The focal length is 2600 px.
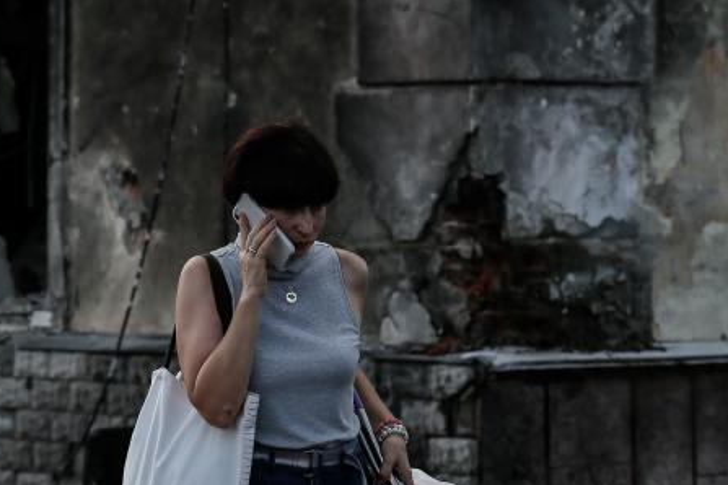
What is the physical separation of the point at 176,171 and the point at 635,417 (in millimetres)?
2168

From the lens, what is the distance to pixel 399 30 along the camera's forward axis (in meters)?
9.56

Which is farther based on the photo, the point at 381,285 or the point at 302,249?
the point at 381,285

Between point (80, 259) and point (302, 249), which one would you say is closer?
point (302, 249)

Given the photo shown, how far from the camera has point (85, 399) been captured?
1076cm

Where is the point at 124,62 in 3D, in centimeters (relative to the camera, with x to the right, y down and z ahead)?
(-99, -74, 1069)

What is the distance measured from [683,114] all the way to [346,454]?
458cm

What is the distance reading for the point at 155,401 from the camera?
5374 millimetres

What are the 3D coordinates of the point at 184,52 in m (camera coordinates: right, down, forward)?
(-0.72, -0.76, 10.41)

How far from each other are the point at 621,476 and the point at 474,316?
0.80m

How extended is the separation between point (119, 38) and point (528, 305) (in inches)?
90.4

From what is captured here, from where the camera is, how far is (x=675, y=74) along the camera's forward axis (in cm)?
979

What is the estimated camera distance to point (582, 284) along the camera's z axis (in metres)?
9.57

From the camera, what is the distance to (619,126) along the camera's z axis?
379 inches

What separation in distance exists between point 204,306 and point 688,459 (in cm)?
465

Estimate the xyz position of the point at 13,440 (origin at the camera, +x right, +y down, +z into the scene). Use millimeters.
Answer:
(-1505, 851, 11172)

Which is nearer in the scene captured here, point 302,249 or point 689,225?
point 302,249

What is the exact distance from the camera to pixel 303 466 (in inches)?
213

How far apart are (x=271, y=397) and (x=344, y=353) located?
0.21m

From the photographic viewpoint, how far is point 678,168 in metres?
9.80

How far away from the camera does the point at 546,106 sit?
9.49 meters
